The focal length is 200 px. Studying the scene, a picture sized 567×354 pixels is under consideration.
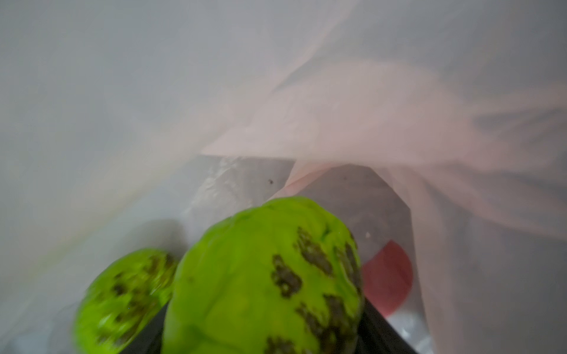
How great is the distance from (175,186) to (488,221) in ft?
0.739

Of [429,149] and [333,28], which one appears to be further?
[333,28]

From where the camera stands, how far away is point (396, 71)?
0.129 m

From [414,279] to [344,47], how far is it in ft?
0.488

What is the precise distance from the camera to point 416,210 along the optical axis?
0.383 ft

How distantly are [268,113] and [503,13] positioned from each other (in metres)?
0.147

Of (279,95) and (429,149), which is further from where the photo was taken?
(279,95)

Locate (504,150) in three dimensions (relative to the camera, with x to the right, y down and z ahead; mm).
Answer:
(124, -13, 105)

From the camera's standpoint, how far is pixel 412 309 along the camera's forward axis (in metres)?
0.112

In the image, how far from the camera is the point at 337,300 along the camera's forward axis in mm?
61

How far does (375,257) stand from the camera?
12.2 cm

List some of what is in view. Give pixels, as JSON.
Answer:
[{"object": "bumpy green fruit", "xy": [263, 276]}]

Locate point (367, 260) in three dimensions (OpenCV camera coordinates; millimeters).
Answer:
(60, 49, 124)

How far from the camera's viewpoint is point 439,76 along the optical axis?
0.120m

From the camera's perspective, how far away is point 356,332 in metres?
0.072

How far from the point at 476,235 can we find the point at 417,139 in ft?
0.185

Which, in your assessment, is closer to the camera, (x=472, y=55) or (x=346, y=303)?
(x=346, y=303)

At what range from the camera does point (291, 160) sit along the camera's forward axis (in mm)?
150
